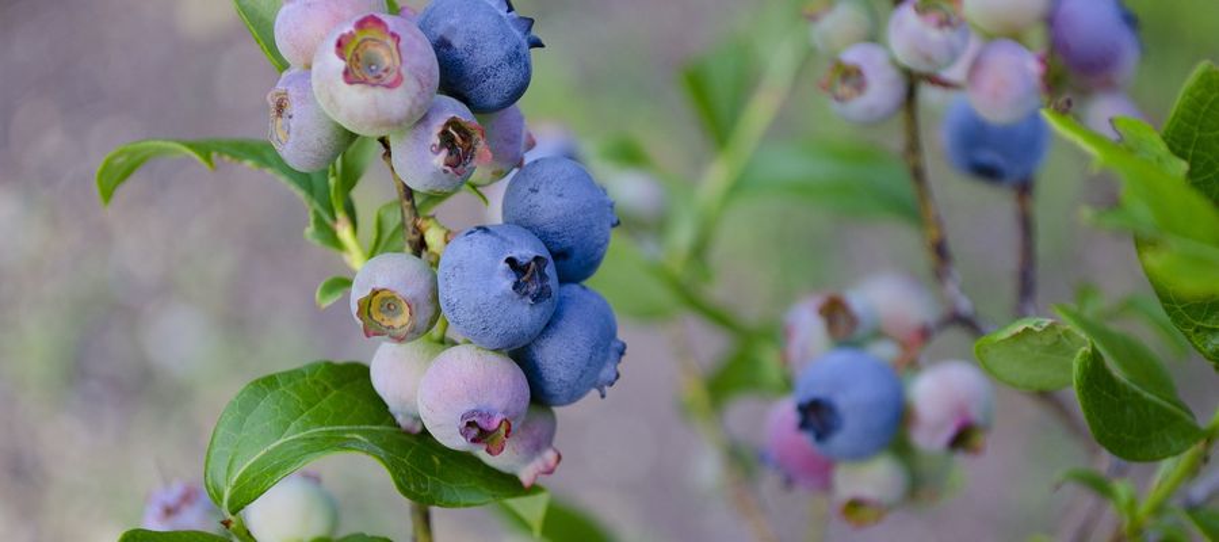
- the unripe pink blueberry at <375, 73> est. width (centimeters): 1.3
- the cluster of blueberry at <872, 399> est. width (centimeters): 3.1
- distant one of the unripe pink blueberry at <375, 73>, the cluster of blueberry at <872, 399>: cluster of blueberry
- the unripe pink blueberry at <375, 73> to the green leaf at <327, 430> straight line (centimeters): 4.4
